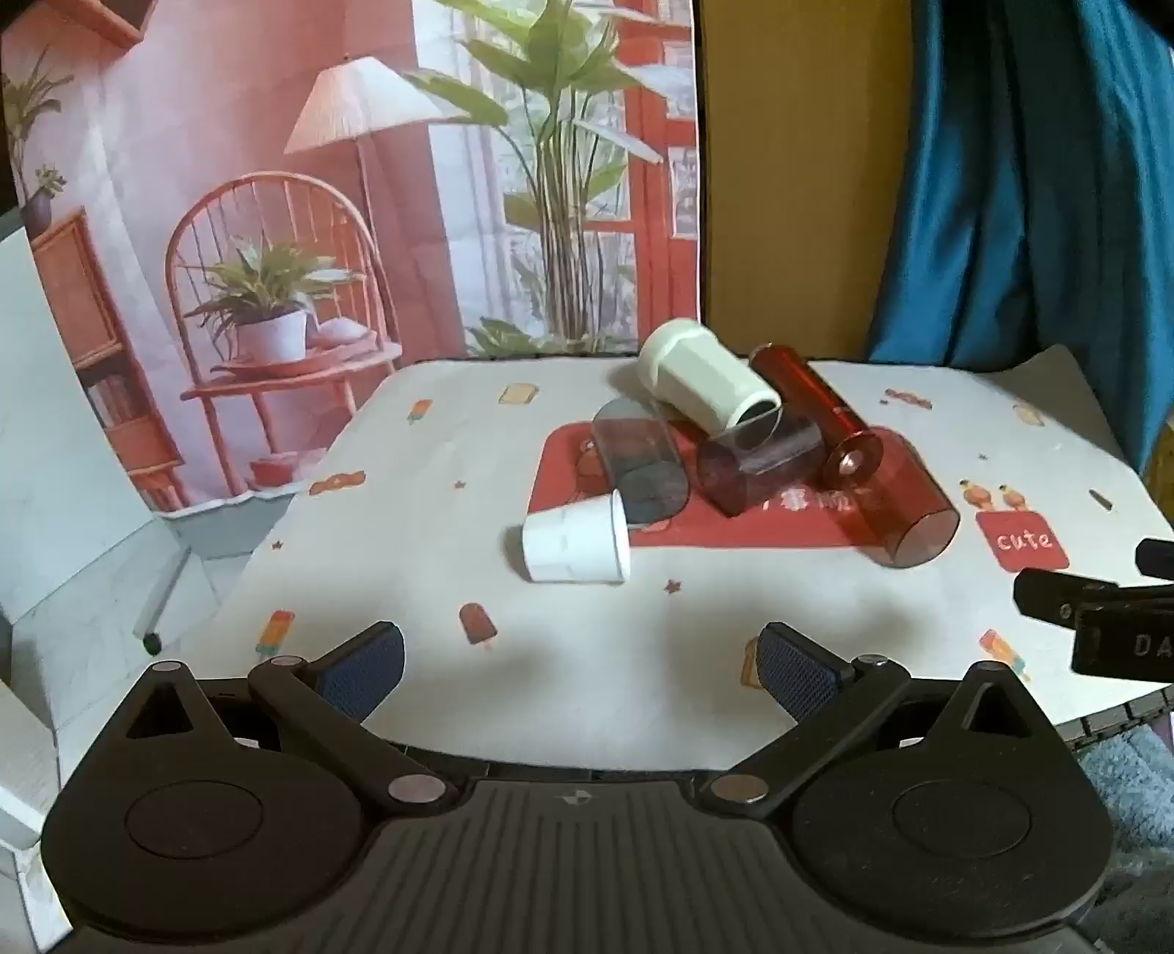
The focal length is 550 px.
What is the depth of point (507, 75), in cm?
55.4
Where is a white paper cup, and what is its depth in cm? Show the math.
Pixel: (577, 541)
Opposite edges: (570, 504), (580, 581)
Size in the image = √((580 - 570)² + (581 - 504)²) = 78 px
Actual size ≈ 5.2 cm
Depth = focal length · actual size / size in the image = 550 · 5.2 / 78 = 36.7 cm
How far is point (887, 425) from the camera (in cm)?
49.8
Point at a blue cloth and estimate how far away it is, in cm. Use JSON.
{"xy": [1009, 260], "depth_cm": 43.7}
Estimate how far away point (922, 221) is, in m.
0.466
